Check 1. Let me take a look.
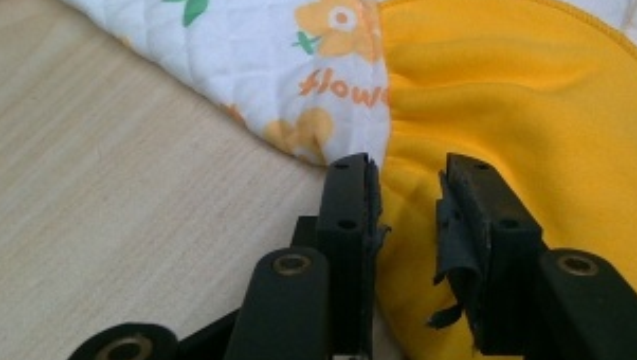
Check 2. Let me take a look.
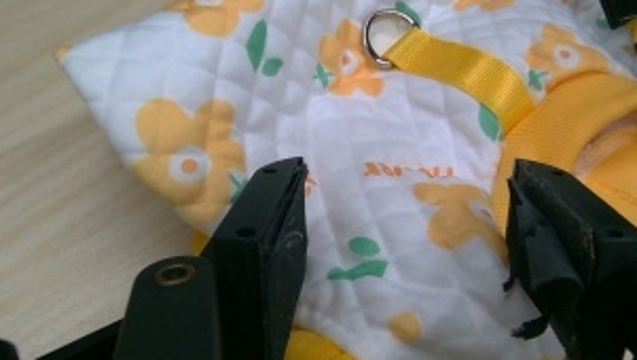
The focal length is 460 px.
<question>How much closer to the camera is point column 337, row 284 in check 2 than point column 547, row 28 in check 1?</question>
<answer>2.3 cm</answer>
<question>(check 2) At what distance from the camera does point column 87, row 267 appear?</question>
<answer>around 12.9 cm</answer>
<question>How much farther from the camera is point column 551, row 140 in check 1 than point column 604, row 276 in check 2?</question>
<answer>2.9 cm</answer>
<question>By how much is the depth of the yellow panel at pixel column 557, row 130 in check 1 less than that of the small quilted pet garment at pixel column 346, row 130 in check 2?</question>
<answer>3.2 cm</answer>
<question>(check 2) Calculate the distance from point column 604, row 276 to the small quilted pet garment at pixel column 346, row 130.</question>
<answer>around 7.6 cm</answer>
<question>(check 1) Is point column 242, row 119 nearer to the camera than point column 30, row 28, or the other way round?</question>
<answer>point column 242, row 119</answer>
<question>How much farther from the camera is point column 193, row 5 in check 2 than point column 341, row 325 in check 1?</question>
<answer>4.5 cm</answer>
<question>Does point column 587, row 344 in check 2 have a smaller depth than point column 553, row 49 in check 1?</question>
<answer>yep</answer>
